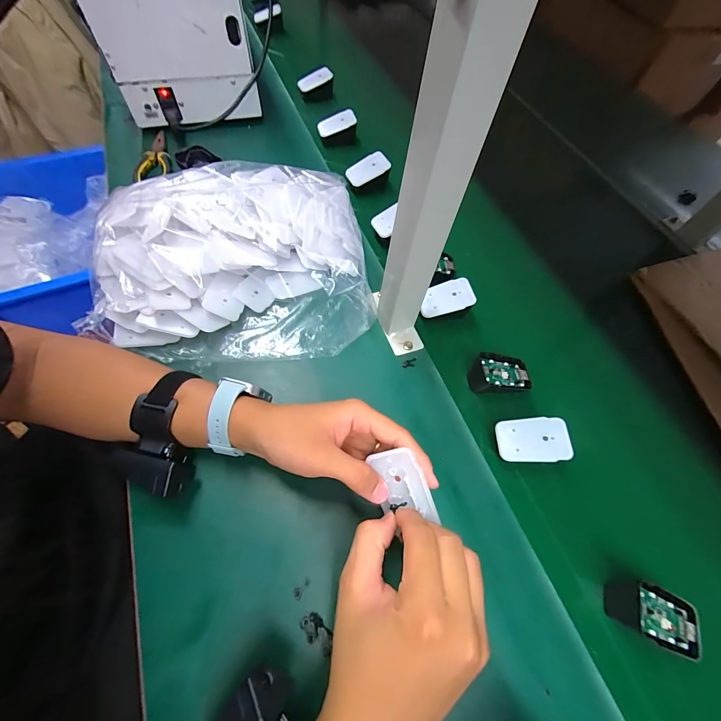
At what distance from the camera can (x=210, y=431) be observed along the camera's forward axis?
0.289m

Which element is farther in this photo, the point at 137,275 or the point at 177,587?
the point at 137,275

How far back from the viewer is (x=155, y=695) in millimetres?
252

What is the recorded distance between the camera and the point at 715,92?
1.165 metres

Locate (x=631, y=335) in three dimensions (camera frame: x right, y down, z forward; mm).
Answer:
(393, -36, 486)

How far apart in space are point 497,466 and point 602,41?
148.3cm

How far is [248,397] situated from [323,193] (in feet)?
1.042

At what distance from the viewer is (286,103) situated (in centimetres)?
69.2

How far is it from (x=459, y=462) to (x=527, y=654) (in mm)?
161

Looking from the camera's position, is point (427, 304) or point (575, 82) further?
point (575, 82)

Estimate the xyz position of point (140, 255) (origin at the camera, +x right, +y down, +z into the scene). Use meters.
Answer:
(-0.253, -0.120, 0.385)

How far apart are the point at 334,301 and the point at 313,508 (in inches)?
9.90

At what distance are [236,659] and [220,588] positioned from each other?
0.174 ft

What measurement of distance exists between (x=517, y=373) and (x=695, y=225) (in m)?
0.449

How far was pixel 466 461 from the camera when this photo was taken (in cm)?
35.2

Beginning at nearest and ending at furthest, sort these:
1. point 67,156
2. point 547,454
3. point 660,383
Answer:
1. point 547,454
2. point 660,383
3. point 67,156

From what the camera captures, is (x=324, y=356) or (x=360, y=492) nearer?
(x=360, y=492)

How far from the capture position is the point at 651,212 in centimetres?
59.0

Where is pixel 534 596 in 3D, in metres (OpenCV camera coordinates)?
(0.158, 0.214, 0.304)

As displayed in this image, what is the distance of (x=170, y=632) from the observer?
0.275m

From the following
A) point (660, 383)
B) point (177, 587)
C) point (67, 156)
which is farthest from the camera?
point (67, 156)

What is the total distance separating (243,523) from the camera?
0.324m

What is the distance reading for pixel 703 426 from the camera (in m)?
0.416
